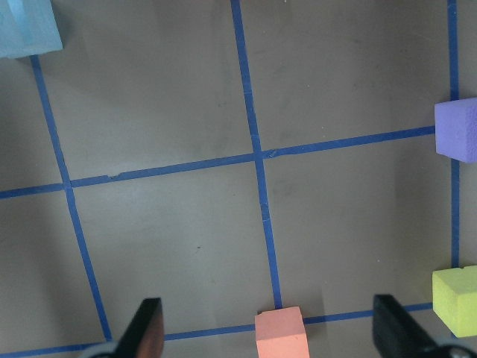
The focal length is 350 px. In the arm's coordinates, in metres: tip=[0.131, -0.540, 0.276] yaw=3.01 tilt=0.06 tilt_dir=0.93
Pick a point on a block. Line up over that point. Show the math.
Block: pixel (280, 335)
Spot straight below the gripper: (256, 188)
Error right in the picture ~ 0.026 m
Error up in the picture ~ -0.173 m
Picture right, in the arm's axes = (cos(yaw), sin(yaw)) = (cos(3.01), sin(3.01)) = (-0.991, 0.131)
Picture up, in the arm's axes = (-sin(yaw), cos(yaw)) = (-0.131, -0.991)
Move = error right * picture right + error up * picture up = 0.026 * (-0.991, 0.131) + (-0.173) * (-0.131, -0.991) = (-0.003, 0.175) m
Goal = tip + move = (0.131, -0.540) + (-0.003, 0.175) = (0.128, -0.365) m
Distance to move = sqrt((-0.003)**2 + 0.175**2) = 0.175 m
Lined up already (within 0.02 m)? 0.175 >= 0.02, so no
